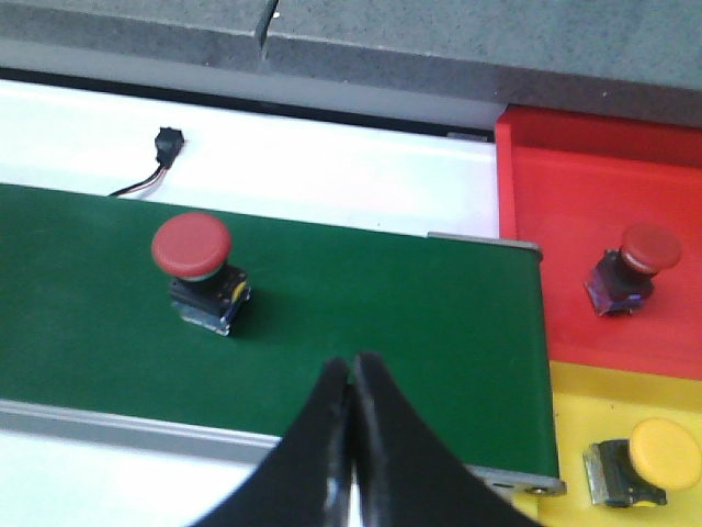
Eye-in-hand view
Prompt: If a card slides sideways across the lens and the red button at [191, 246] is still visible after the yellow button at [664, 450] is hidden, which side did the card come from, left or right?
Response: Right.

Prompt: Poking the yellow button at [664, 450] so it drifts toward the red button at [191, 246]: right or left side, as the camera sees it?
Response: Right.

